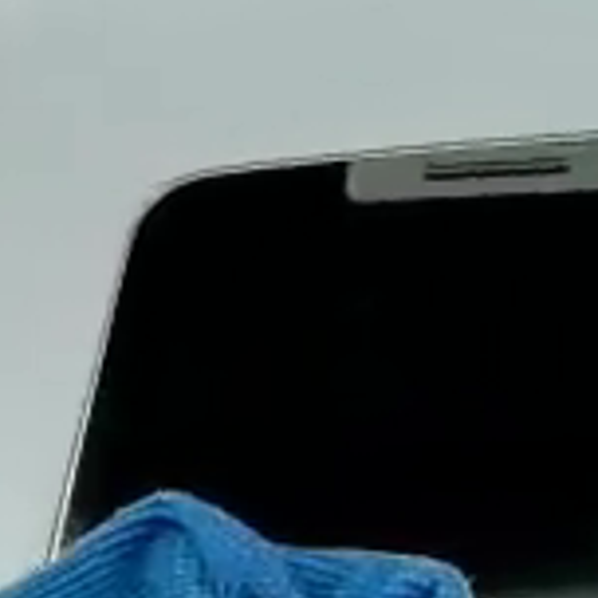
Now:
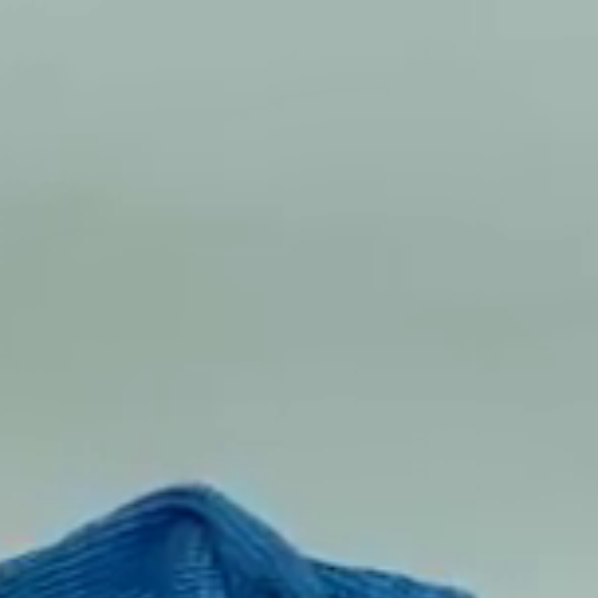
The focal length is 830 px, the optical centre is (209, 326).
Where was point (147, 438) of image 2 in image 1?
[324, 83]
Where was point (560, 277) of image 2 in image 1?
out of view
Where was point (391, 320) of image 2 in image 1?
out of view
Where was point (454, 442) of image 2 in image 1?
[551, 37]
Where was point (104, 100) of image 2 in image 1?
out of view
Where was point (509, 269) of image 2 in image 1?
out of view
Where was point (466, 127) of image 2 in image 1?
out of view
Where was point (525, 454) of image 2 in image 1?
out of view
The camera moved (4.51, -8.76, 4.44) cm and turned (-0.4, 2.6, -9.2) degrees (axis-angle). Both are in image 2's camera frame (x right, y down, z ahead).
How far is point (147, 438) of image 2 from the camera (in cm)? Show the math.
Match in image 1: (324, 83)
Lens distortion: too large to triangulate
Depth by eye ≈ 17.6 cm
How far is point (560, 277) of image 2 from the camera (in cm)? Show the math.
Match in image 1: out of view, so can't triangulate
Depth by eye ≈ 17.5 cm
